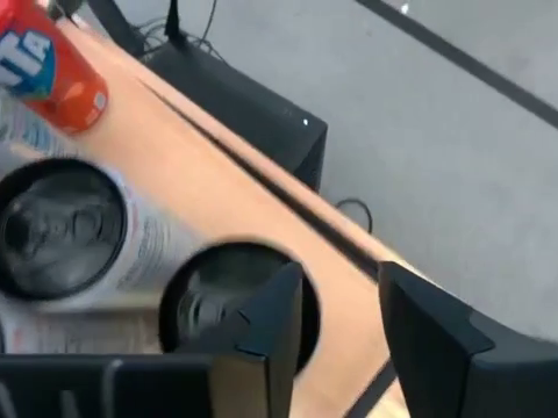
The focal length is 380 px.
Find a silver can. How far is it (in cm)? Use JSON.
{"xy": [83, 250], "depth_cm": 13.5}
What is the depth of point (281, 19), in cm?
152.8
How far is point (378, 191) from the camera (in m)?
1.332
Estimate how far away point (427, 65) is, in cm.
146.8
